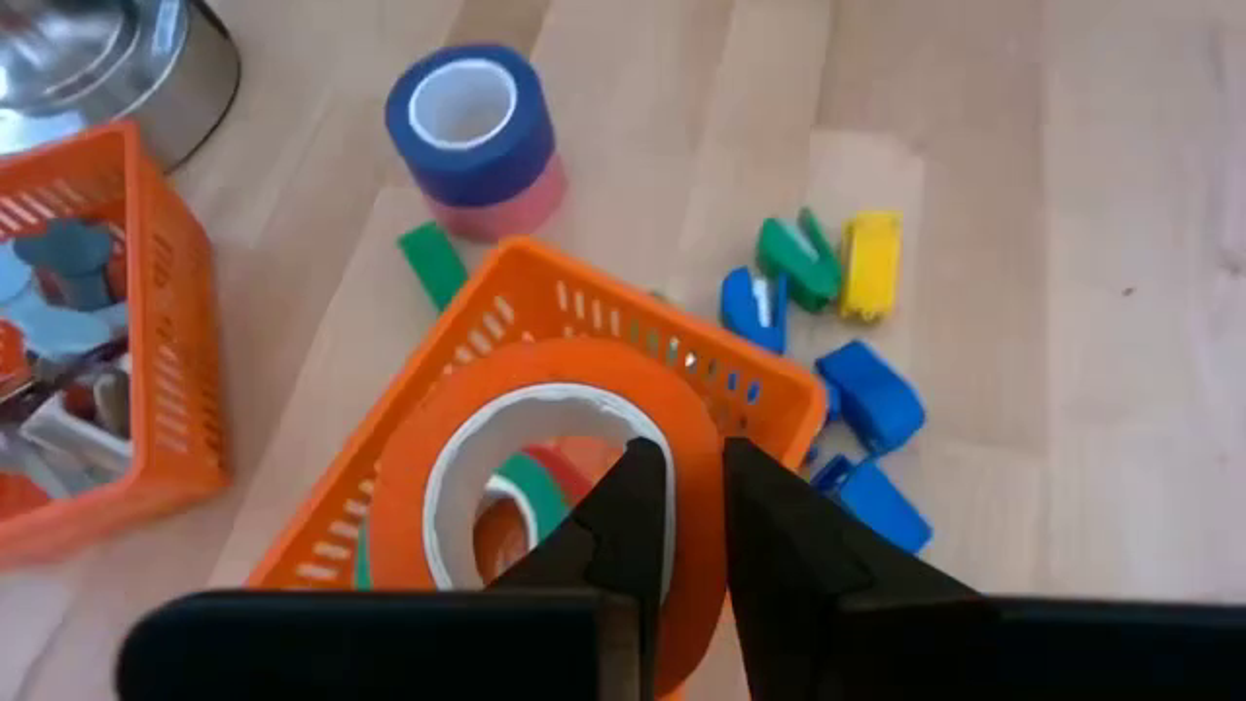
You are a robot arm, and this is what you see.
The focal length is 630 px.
<question>If a sensor reports each object's distance from the lens in meters, which reading would be higher, the pink tape roll at x=513, y=217 or the orange tape roll at x=569, y=386?</question>
<answer>the pink tape roll</answer>
<question>Starting from the centre of the picture, which direction leads toward the small orange basket at x=88, y=178, left or right?</question>
<answer>left</answer>
